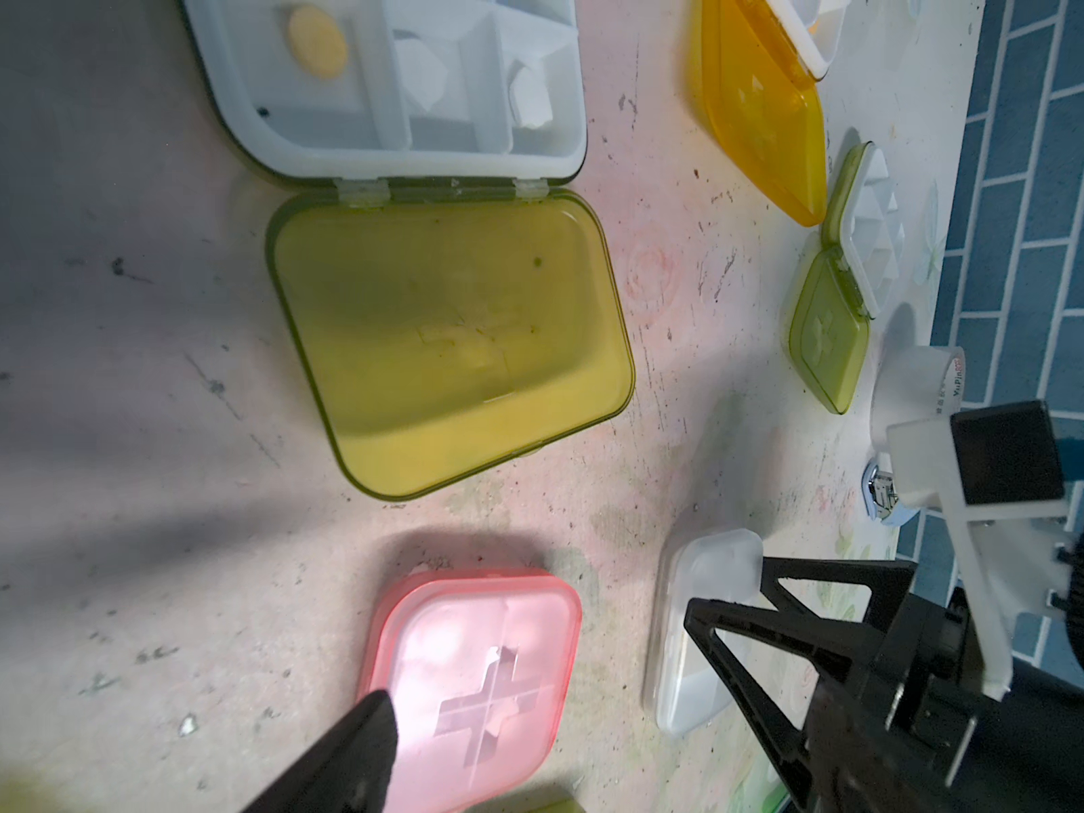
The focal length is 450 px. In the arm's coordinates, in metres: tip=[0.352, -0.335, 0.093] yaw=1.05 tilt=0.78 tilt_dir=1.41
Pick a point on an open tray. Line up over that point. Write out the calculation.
Open tray: pixel (387, 77)
Spot straight below the gripper: (461, 577)
Offset right in the picture ≈ -0.012 m
Offset up in the picture ≈ 0.121 m
Picture right, in the arm's axes = (cos(yaw), sin(yaw)) = (cos(1.05), sin(1.05)) = (0.498, 0.867)
Picture up, in the arm's axes = (-sin(yaw), cos(yaw)) = (-0.867, 0.498)
Move = offset right * picture right + offset up * picture up = -0.012 * (0.498, 0.867) + 0.121 * (-0.867, 0.498) = (-0.111, 0.050) m
Goal = tip + move = (0.352, -0.335) + (-0.111, 0.050) = (0.241, -0.285) m
Distance to move = sqrt((-0.111)^2 + 0.050^2) = 0.122 m
Lined up already (within 0.02 m)? 0.122 >= 0.02, so no
